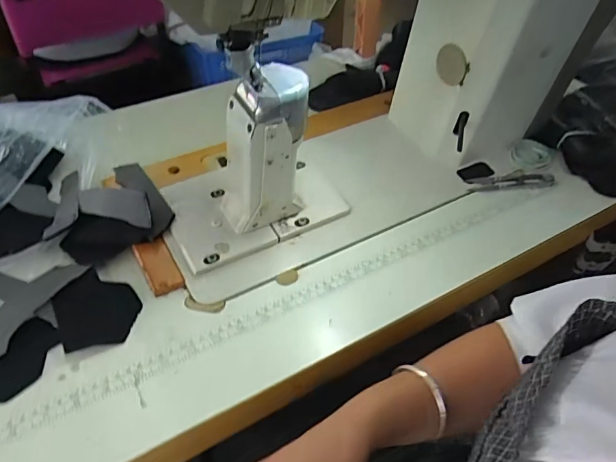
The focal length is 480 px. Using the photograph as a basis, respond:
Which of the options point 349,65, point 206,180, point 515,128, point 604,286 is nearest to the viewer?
point 604,286

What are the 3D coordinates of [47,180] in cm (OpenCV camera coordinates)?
(-33.6, -6.5, 62.6)

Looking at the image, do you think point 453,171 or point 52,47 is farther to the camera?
point 52,47

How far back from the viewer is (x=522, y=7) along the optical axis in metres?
0.477

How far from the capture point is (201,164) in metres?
0.621

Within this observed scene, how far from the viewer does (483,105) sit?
0.583 m

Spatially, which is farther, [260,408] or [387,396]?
[260,408]

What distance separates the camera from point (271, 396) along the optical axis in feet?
1.439

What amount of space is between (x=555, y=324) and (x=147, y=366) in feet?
1.232

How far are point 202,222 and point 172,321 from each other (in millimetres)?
123

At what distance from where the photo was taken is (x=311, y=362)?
448 mm

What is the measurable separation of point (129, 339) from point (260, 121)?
24.1cm

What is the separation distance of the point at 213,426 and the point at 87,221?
0.266 metres

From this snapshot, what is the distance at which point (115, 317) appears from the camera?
478 millimetres

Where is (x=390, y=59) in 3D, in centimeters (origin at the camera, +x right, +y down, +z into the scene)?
(14.4, -29.9, 84.3)

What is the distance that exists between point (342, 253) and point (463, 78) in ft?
0.805

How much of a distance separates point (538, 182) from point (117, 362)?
1.804 ft

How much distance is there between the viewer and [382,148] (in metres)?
0.657

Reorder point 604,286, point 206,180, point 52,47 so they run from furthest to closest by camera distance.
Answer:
1. point 52,47
2. point 206,180
3. point 604,286

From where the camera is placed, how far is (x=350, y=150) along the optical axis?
0.653 m

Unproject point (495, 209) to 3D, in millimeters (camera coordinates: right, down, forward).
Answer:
(234, -27, 606)

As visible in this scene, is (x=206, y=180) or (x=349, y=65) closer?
(x=206, y=180)

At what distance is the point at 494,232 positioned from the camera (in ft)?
1.898
